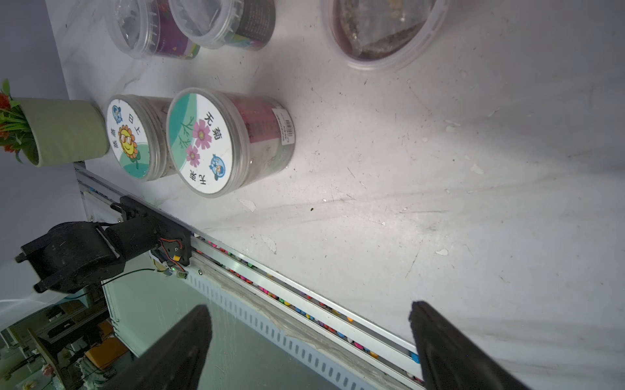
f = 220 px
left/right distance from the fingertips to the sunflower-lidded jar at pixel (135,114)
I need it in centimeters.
Left: 16.6cm
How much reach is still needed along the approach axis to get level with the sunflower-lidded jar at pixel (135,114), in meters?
About 0.152m
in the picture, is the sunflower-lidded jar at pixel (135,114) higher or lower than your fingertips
Higher
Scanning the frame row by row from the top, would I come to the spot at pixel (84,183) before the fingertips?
Yes
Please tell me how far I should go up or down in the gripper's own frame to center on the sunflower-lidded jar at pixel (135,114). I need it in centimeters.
Up: 5.5cm
